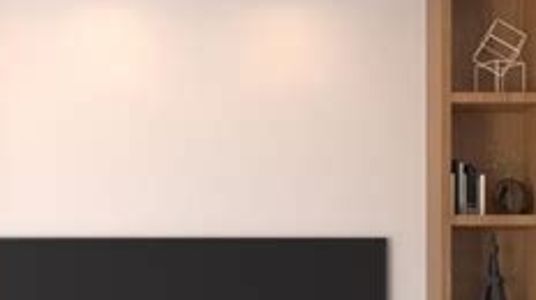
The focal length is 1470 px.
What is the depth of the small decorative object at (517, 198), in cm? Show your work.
Edges: (494, 196), (534, 196)
True size ≈ 13.3 cm
Size in pixels = 534 − 494 = 40 px
Distance = focal length × true size ÷ size in pixels = 1470 × 13.3 ÷ 40 = 488.8 cm
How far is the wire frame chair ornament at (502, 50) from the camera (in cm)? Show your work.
Edges: (499, 17), (499, 92)
True size ≈ 25.5 cm
Size in pixels = 92 − 17 = 75 px
Distance = focal length × true size ÷ size in pixels = 1470 × 25.5 ÷ 75 = 499.8 cm
